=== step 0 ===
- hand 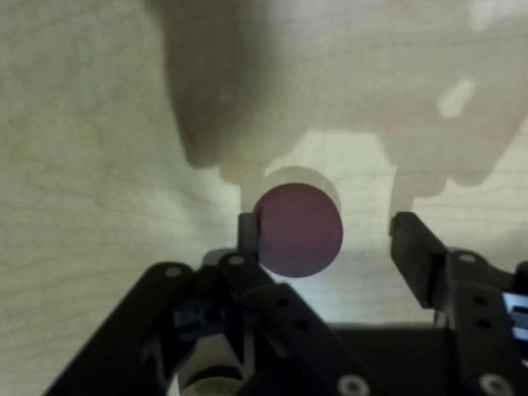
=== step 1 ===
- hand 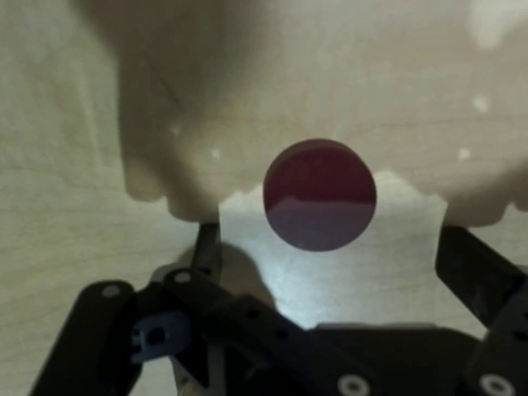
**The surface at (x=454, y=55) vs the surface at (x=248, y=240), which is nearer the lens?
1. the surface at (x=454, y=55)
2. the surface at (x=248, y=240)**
1

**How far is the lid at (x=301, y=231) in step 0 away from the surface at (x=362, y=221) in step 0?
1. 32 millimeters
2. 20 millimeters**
1

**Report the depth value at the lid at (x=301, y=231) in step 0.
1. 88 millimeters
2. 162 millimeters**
2

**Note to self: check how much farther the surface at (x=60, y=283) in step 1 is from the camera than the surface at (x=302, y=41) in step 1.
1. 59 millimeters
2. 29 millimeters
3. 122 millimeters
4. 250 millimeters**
2

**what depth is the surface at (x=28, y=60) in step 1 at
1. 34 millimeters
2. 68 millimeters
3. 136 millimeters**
3

